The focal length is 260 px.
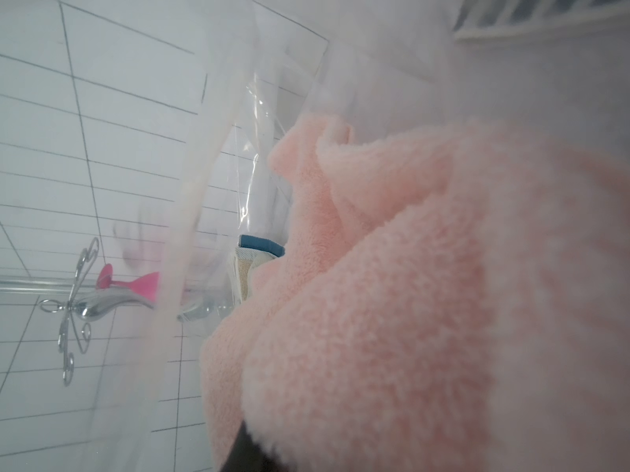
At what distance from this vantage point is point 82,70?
317 millimetres

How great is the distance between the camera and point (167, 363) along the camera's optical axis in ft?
2.102

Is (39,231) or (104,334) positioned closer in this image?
(39,231)

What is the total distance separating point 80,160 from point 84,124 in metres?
0.070

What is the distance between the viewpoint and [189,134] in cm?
41.0

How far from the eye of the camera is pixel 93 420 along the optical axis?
522 millimetres

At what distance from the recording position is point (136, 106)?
1.187ft

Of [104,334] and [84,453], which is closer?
[84,453]

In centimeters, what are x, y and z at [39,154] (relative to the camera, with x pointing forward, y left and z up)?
(38.4, 43.9, 12.1)

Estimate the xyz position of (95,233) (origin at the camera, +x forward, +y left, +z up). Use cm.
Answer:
(53.2, 47.5, 0.4)

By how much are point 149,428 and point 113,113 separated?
1.975 ft

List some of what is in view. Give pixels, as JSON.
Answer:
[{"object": "folded towel", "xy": [455, 285]}]

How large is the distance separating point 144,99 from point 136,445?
63.6 centimetres

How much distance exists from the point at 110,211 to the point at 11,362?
1.279 feet

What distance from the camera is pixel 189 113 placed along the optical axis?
38.6 centimetres

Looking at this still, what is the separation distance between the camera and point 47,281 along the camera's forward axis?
611 mm

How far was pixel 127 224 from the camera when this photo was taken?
0.524 metres

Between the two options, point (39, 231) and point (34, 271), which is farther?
point (34, 271)
